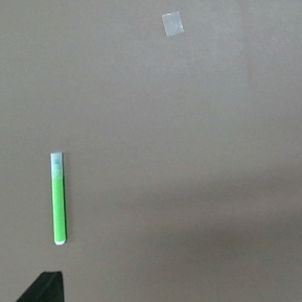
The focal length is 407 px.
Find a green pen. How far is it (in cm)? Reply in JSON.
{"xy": [60, 200], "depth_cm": 57.0}
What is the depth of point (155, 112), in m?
0.56
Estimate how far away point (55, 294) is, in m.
0.14
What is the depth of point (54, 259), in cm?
58.3
